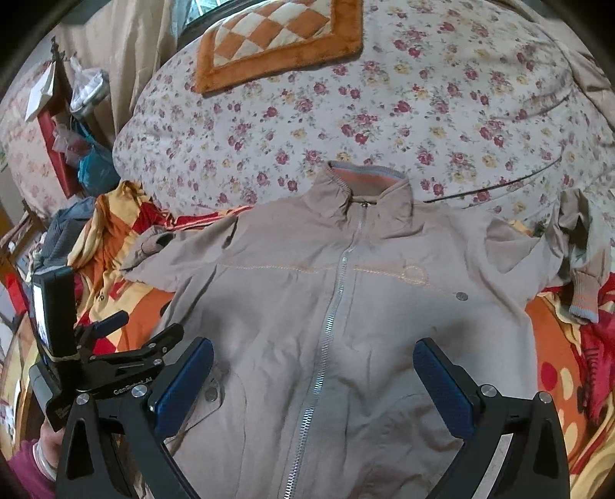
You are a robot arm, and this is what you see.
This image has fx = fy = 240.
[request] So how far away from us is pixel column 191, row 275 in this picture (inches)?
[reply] Around 12.6 in.
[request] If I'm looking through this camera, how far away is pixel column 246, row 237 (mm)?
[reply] It's about 395 mm away.
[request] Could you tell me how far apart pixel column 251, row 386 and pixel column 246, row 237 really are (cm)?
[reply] Straight line: 26.7 cm.
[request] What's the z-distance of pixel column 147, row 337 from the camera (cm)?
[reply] Maybe 27.2 cm.
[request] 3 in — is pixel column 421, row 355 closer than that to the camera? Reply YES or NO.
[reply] NO.
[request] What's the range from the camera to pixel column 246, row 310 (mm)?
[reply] The camera is 267 mm from pixel column 246, row 310.
